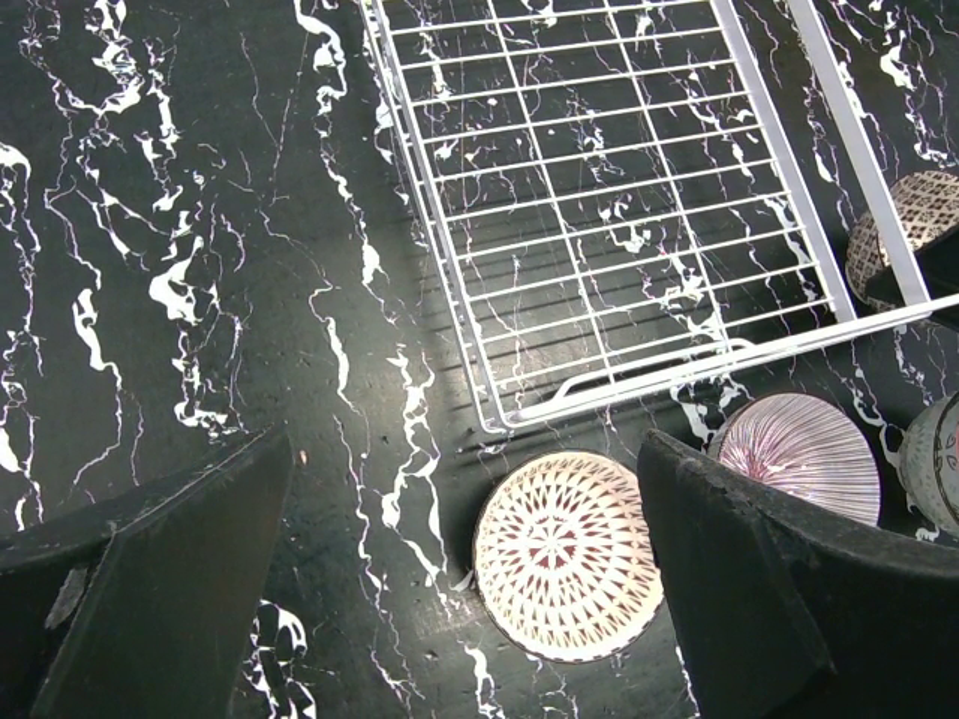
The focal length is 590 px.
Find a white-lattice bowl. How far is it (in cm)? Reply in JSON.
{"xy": [567, 575], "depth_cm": 36.2}
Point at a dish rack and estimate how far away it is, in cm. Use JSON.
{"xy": [631, 247], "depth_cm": 42.7}
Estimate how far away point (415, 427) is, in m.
0.379
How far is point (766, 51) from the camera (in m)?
0.481
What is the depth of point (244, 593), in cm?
11.5
